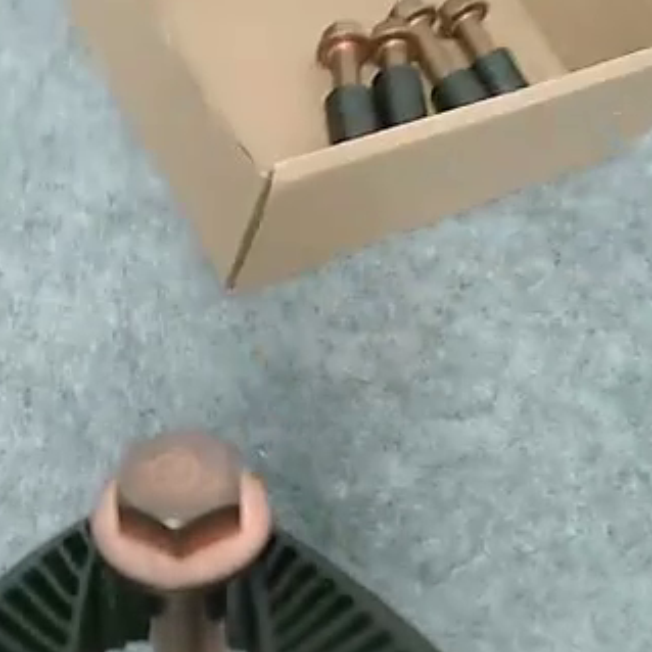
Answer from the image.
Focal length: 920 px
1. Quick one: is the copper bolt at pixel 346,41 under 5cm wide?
Yes.
